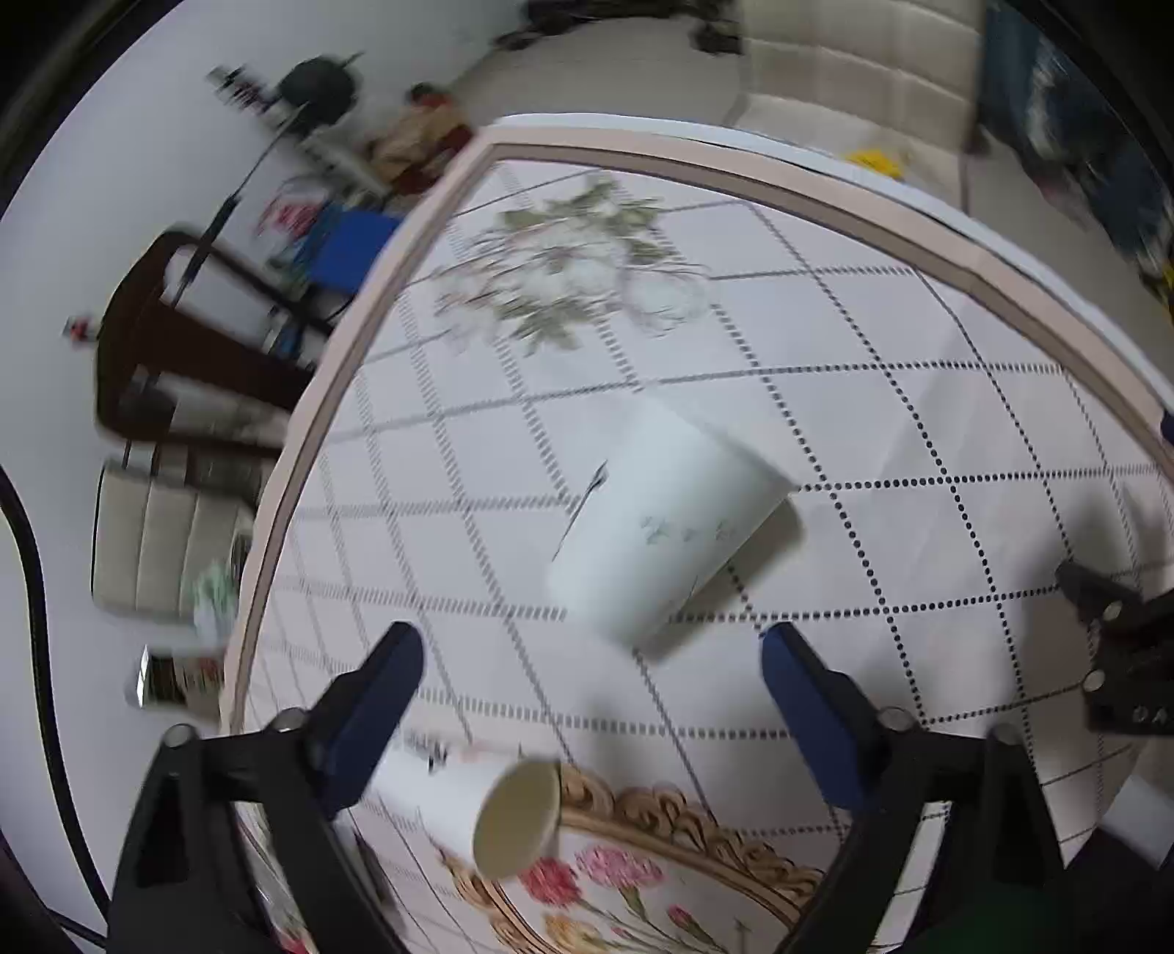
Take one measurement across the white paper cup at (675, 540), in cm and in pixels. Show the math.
Actual size ≈ 6.1 cm
Endpoints: (590, 493), (722, 567)
Size in the image = √((722 - 590)² + (567 - 493)²) = 151 px
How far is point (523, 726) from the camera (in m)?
0.239
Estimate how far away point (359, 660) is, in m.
0.293
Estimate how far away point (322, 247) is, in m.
1.243
